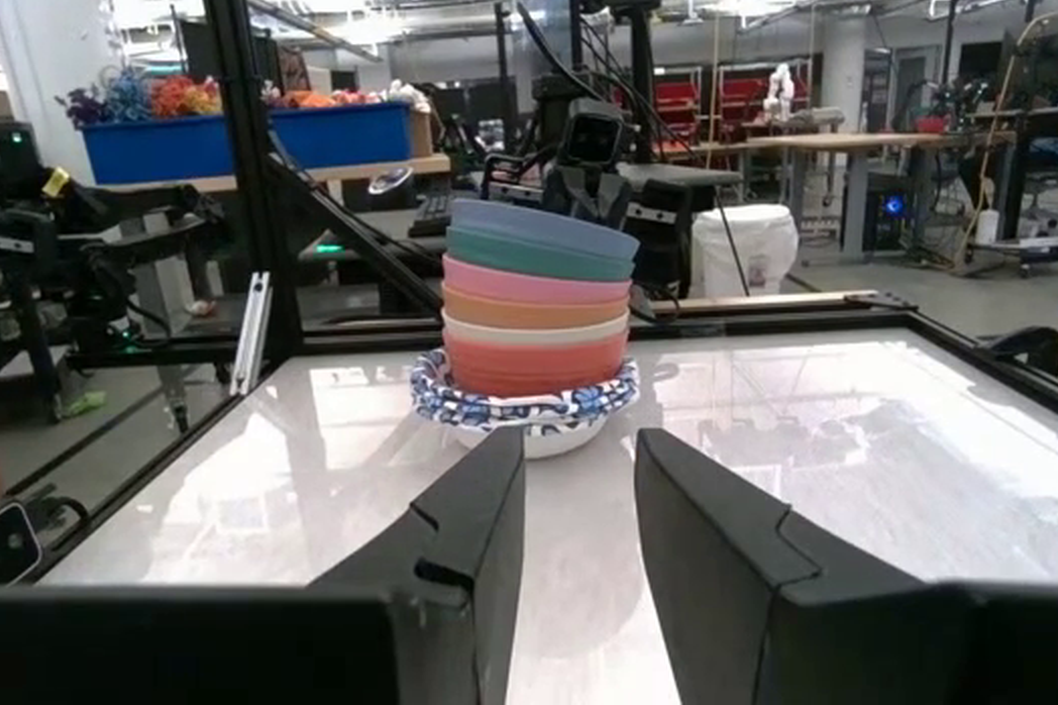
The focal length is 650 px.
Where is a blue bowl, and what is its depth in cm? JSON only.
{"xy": [550, 229], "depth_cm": 48.2}
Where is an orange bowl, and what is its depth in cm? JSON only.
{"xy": [503, 314], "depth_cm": 49.6}
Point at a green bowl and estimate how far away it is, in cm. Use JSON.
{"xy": [487, 249], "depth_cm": 48.4}
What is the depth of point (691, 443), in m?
0.54
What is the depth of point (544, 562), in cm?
41.0
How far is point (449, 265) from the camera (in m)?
0.51
